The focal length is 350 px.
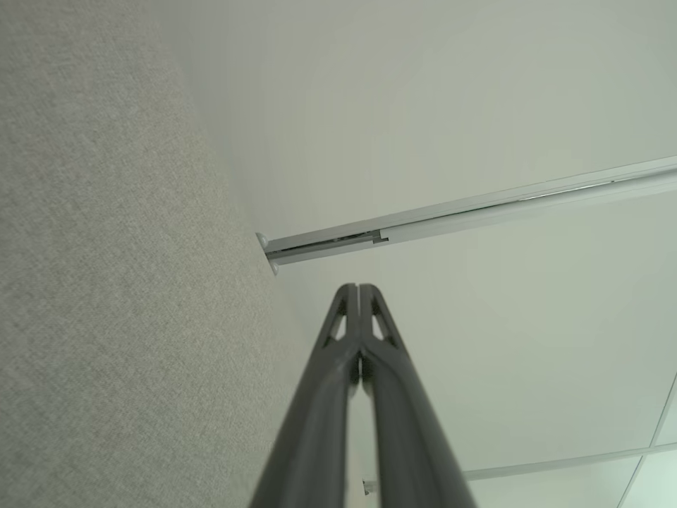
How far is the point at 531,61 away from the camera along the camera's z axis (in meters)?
0.58

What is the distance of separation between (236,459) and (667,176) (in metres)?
0.88

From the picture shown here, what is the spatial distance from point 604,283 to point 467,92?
0.57 metres

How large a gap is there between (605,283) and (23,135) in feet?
3.28

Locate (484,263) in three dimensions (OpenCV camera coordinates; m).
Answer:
(0.338, 0.022, 0.774)

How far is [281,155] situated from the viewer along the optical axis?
69.5 cm

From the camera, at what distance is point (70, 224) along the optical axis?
0.18 meters

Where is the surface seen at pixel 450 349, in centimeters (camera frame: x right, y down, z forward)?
(30.6, 25.9, 90.8)

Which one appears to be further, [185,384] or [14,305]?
[185,384]

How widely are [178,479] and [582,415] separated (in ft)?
4.05

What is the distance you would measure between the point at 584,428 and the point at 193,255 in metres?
1.31

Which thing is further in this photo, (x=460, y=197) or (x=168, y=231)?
(x=460, y=197)

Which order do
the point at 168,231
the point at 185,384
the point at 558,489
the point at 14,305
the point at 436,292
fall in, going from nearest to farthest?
the point at 14,305 < the point at 185,384 < the point at 168,231 < the point at 436,292 < the point at 558,489

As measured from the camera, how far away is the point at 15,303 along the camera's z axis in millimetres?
145

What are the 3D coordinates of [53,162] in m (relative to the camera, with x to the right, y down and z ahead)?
(-0.139, -0.045, 0.179)

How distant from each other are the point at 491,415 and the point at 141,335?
1115mm

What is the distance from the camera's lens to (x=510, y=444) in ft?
3.58

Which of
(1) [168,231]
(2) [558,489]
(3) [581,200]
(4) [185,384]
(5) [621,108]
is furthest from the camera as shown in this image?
(2) [558,489]

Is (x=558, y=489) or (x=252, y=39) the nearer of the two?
(x=252, y=39)

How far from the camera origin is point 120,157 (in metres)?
0.23

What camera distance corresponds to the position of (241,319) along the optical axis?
0.32 m

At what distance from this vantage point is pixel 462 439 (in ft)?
3.58

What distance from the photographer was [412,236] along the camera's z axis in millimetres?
757
